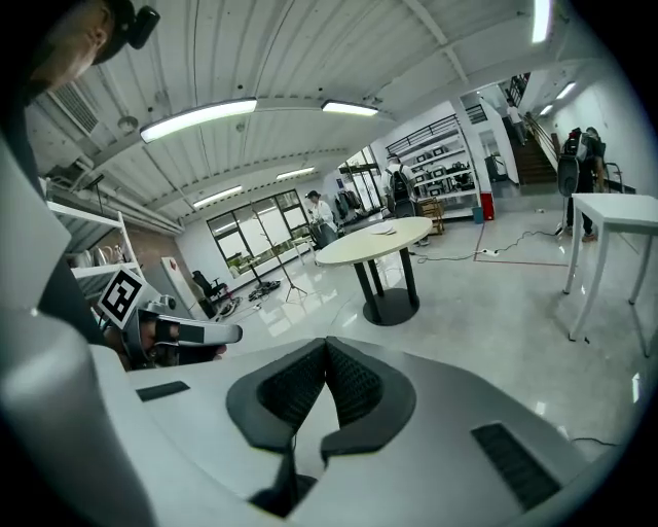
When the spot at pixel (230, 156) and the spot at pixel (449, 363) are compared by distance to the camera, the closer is the spot at pixel (449, 363).
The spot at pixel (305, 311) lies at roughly 2.09m from the camera.
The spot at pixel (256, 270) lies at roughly 5.23m from the camera.
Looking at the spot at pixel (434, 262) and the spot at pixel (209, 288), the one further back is the spot at pixel (209, 288).
